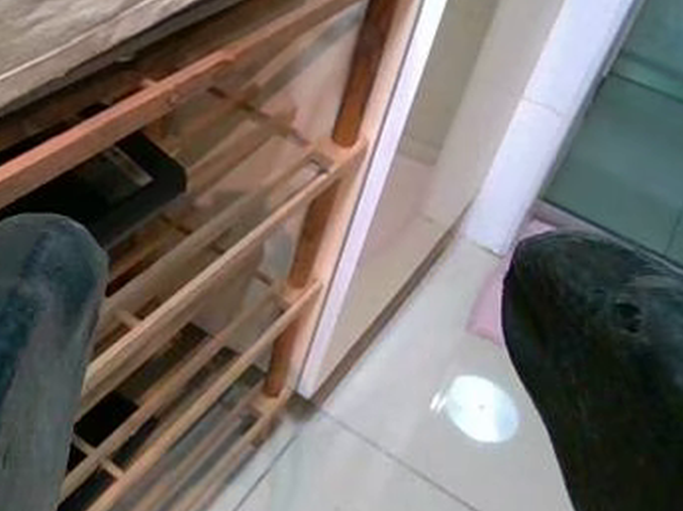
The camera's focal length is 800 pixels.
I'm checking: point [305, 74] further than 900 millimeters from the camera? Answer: no
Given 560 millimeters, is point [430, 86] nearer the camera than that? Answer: no
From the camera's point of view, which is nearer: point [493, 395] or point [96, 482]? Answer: point [96, 482]
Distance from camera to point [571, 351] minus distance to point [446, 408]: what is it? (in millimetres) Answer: -998 millimeters
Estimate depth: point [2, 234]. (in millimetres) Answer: 86 millimeters
